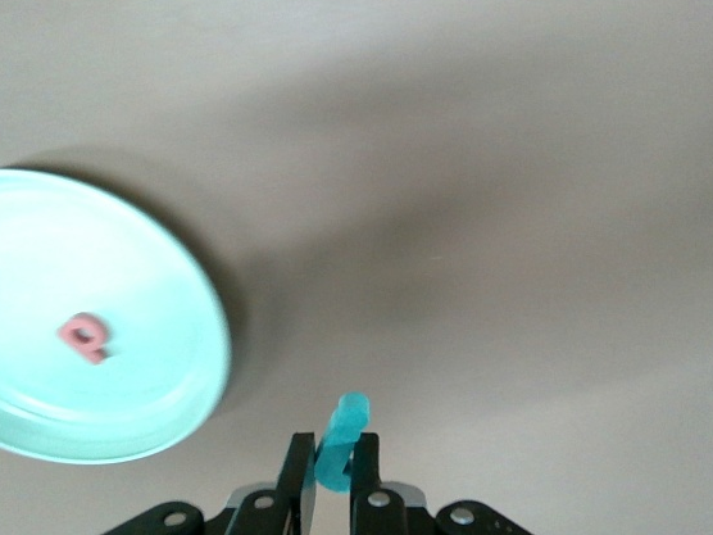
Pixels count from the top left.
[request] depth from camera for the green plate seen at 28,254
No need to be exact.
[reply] 28 cm
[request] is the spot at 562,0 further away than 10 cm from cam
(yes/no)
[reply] Yes
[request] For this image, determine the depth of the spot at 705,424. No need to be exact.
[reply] 36 cm
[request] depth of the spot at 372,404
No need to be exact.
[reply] 34 cm
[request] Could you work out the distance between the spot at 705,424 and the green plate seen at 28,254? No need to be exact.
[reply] 47 cm
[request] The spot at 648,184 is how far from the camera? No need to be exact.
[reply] 28 cm
